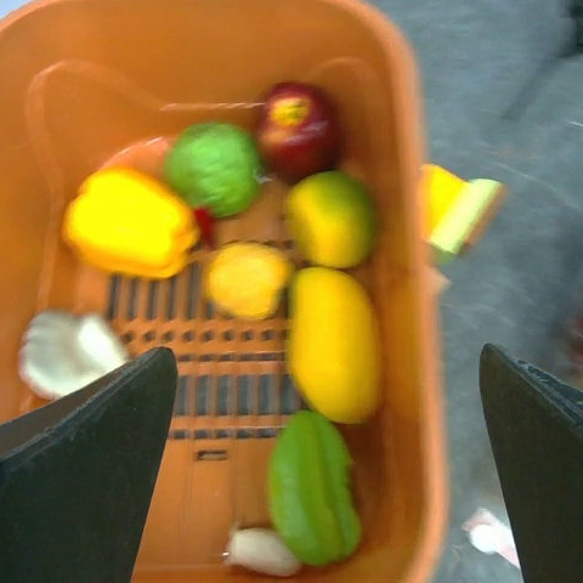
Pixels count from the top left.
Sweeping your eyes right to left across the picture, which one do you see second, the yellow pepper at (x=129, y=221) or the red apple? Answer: The yellow pepper
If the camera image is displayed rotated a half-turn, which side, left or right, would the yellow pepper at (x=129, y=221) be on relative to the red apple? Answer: Right
